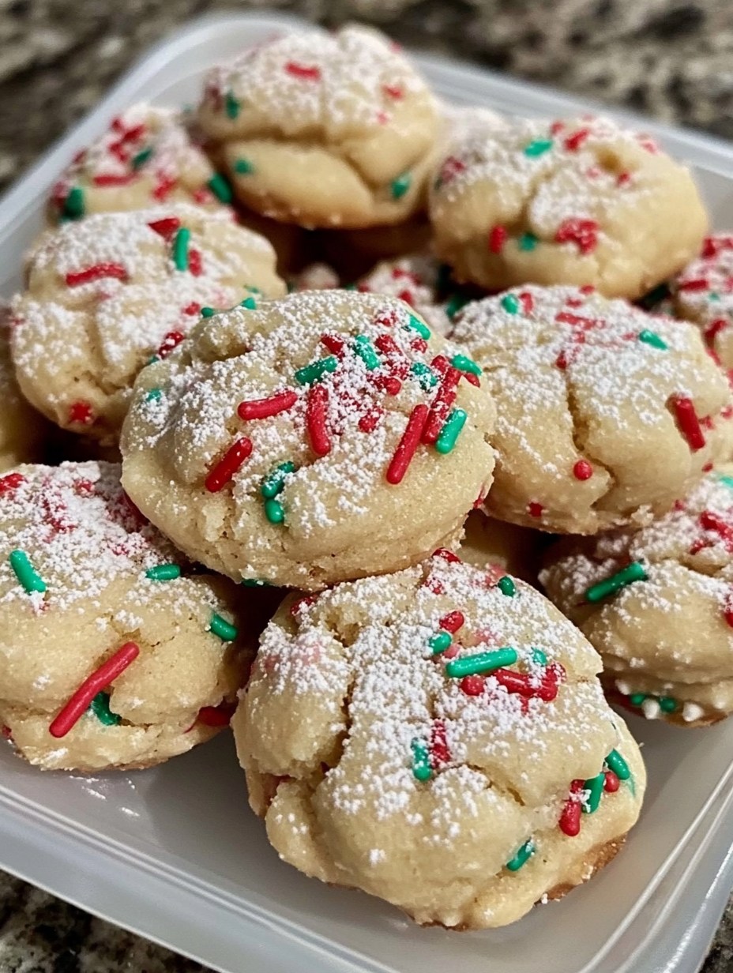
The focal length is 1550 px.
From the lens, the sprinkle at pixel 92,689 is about 188 mm away.
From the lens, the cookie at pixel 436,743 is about 179 mm away.
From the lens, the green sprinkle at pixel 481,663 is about 182 mm away.
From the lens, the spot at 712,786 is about 201 mm away.
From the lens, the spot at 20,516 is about 200 mm away.
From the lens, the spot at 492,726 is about 179 mm away.
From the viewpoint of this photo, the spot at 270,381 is 193 mm away.
